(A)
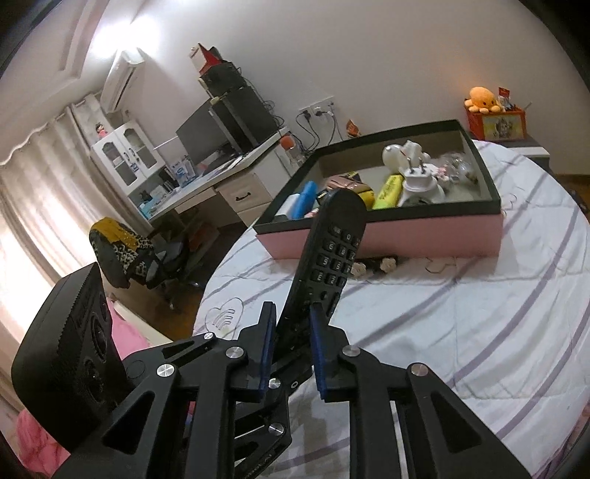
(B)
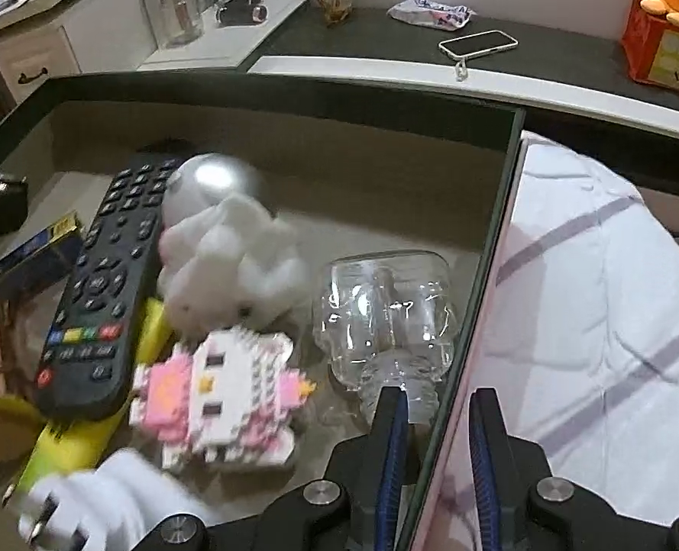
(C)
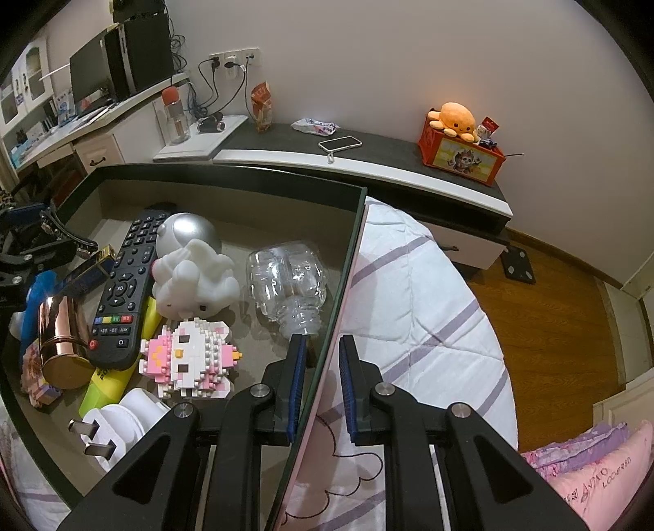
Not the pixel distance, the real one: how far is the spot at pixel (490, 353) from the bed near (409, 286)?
Around 7.9cm, point to point.
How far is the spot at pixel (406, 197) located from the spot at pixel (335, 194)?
Straight line: 75.7cm.
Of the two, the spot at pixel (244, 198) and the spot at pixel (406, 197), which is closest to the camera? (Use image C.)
The spot at pixel (244, 198) sits closer.
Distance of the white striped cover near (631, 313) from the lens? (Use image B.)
It's 15.4cm away.
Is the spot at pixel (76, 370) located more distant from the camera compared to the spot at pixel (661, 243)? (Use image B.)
No.
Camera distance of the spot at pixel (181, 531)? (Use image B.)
Approximately 6.8cm.
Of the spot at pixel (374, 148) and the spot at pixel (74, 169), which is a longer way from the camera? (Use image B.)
My answer is the spot at pixel (74, 169).
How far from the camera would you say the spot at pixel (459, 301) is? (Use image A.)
Approximately 13.9cm.
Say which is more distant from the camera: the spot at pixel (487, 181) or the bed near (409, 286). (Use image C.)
I think the spot at pixel (487, 181).
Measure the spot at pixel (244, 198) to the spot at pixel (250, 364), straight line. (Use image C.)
About 11.1cm.
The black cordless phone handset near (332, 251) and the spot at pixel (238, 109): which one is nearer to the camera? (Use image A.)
Should be the black cordless phone handset near (332, 251).
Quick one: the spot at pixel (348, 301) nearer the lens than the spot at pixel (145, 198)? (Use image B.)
Yes.
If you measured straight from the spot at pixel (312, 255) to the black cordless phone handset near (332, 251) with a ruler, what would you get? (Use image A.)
Looks like 1.3cm.
